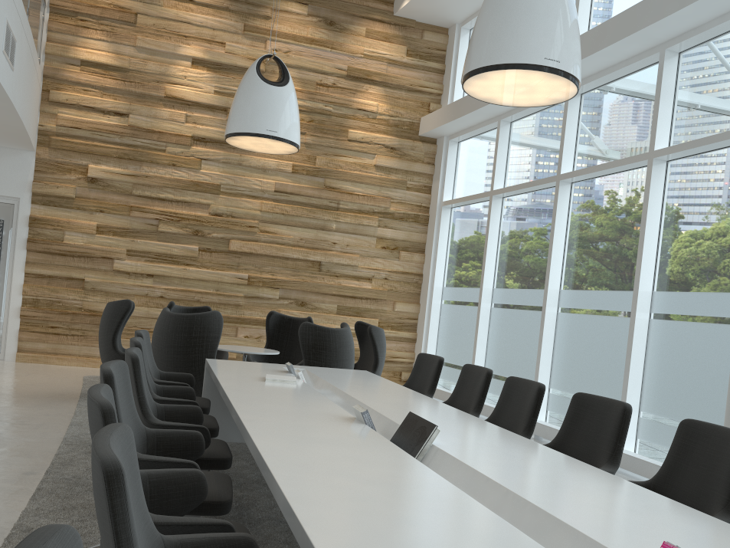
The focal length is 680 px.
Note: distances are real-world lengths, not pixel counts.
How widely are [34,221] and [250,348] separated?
14.1 feet

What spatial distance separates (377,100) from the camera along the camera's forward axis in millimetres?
11399

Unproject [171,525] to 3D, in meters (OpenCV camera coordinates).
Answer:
(-0.60, 0.78, 2.06)

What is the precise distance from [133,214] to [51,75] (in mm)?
2285

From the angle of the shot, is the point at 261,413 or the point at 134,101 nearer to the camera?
the point at 261,413

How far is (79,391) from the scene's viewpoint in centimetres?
796

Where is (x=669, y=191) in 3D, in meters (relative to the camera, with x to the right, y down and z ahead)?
(3.04, -0.82, 6.85)

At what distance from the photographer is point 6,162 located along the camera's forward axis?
32.8 feet

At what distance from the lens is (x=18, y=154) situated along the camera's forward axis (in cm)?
1005

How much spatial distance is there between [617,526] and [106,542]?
152cm

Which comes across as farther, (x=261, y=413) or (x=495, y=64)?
(x=495, y=64)

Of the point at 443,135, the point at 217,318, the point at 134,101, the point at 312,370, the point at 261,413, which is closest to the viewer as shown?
the point at 261,413

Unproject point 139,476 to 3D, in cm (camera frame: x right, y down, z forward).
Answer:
(-61, 55, 181)

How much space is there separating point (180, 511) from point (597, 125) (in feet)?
23.0

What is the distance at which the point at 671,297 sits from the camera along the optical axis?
6.61 meters

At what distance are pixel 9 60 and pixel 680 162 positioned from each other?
6.70 m

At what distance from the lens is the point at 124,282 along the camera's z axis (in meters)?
10.3

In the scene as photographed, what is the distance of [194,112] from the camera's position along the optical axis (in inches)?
421

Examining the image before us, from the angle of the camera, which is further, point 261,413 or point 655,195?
point 655,195

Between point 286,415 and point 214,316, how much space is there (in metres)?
3.26

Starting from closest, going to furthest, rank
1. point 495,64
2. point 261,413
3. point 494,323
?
point 261,413 → point 495,64 → point 494,323

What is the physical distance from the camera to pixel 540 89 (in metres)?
5.15

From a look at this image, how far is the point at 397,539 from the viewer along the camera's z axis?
5.79ft
